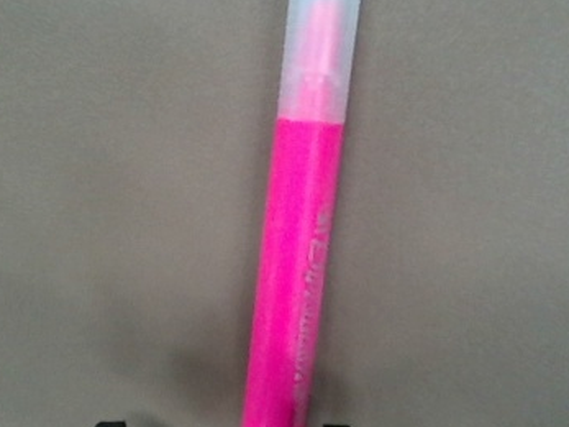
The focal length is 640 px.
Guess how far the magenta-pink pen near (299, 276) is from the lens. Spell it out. fourteen centimetres
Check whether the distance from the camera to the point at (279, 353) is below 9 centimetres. no
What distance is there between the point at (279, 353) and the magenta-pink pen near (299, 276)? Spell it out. two centimetres
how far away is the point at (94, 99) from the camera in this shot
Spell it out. fifteen centimetres
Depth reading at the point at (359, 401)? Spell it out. sixteen centimetres
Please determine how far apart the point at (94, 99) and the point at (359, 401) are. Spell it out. ten centimetres
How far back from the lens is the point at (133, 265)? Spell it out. sixteen centimetres
